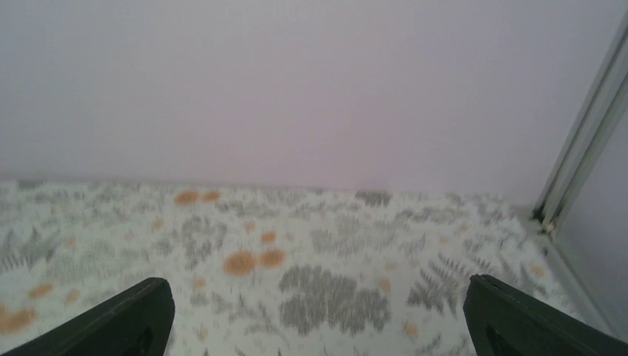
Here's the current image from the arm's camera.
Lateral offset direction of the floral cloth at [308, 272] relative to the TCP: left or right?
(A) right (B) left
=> (B) left
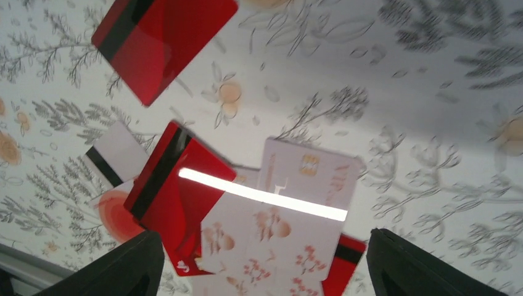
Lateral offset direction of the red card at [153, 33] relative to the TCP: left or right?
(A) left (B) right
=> (A) left
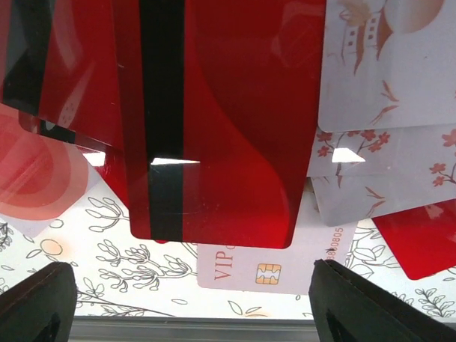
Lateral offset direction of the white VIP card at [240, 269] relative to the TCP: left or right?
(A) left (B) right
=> (B) right
